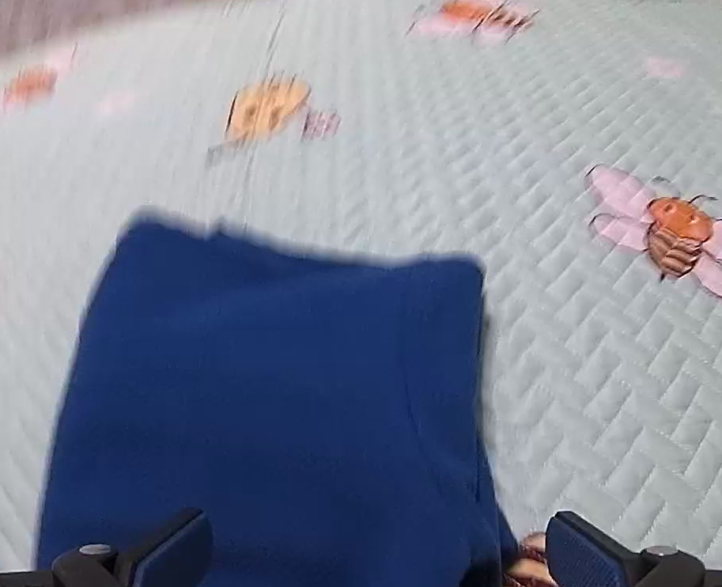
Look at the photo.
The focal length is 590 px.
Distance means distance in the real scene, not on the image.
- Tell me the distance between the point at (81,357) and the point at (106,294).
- Around 4 centimeters.
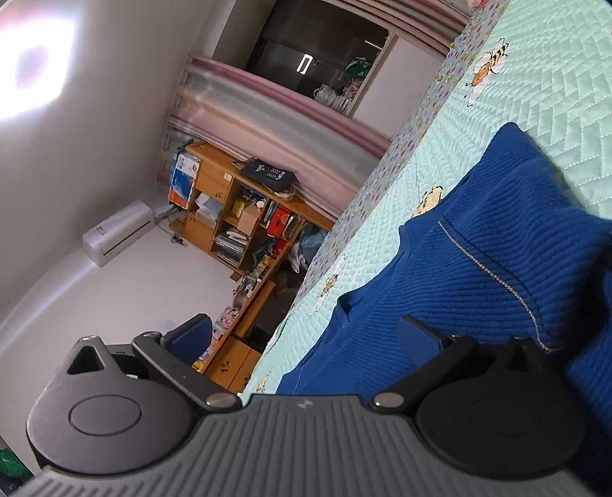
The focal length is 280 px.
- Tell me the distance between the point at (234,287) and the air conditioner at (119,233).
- Around 122 centimeters.
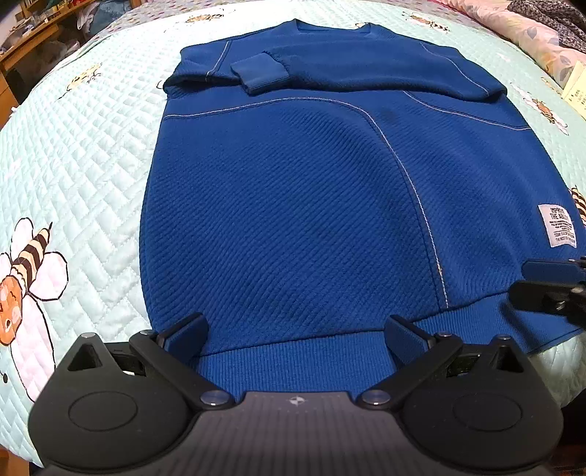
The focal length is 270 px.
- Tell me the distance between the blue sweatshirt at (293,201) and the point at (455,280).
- Around 11 centimeters.
